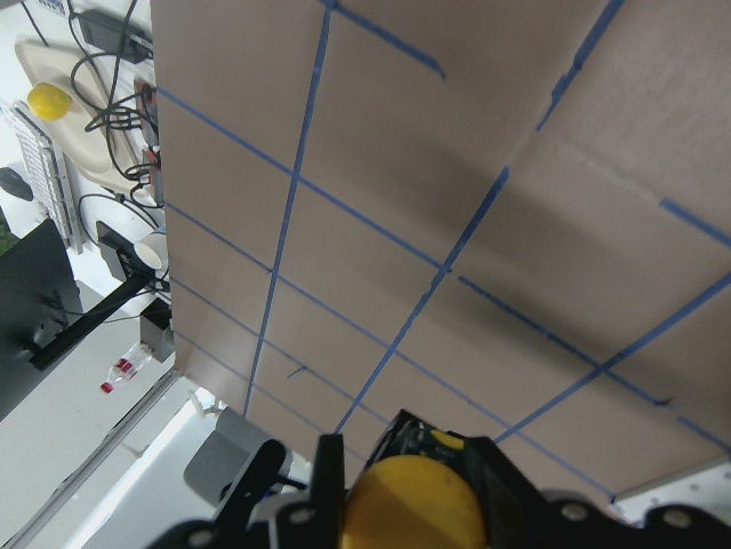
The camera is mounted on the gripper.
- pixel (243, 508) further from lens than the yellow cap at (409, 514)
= yes
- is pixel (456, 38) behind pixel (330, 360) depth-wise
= no
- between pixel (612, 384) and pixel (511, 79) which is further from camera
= pixel (612, 384)
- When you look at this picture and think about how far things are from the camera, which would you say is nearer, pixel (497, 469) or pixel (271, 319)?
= pixel (497, 469)
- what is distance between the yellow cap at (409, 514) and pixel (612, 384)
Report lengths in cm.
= 63.5
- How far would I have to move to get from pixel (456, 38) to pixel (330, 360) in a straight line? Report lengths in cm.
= 68.1
